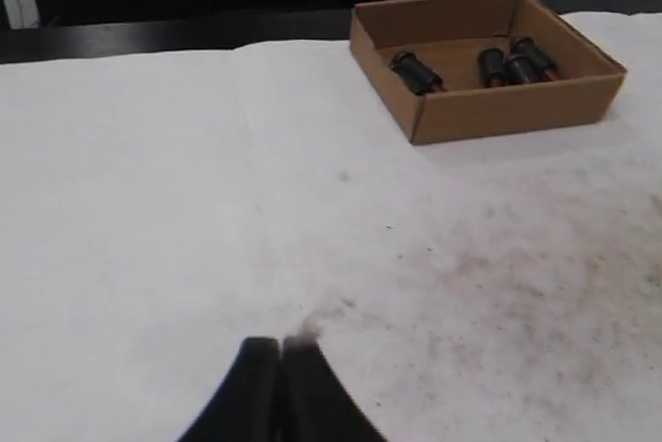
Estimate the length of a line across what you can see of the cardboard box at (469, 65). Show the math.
True span ≈ 17.5 cm
Edges: (367, 76), (602, 51)
Span in the image = √((602 − 367)² + (76 − 51)²) = 236 px
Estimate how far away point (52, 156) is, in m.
0.411
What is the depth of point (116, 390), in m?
0.280
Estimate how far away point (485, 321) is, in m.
0.316
